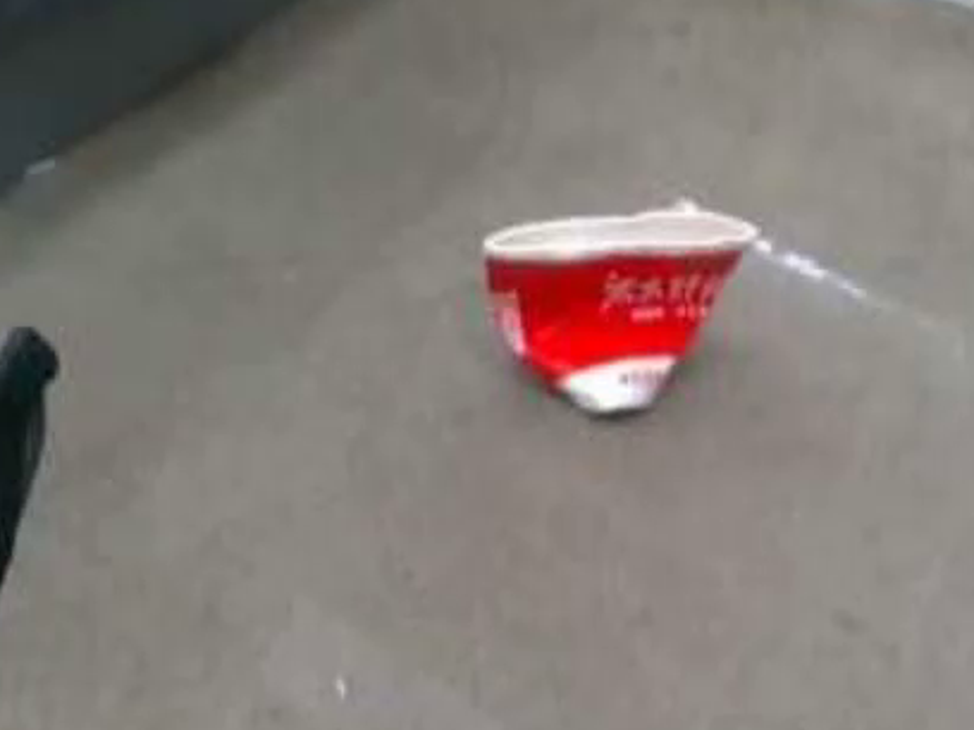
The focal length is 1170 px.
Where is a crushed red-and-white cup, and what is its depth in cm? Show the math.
Pixel: (612, 304)
Opposite edges: (497, 329), (720, 299)
Size in pixels = sqrt((720 - 497)**2 + (329 - 299)**2) = 225 px
Real size ~ 13.3 cm
Distance = focal length * real size / size in pixels = 1170 * 13.3 / 225 = 69.2 cm
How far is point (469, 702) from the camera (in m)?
0.56
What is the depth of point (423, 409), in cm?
69.2
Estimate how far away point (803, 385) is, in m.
0.72
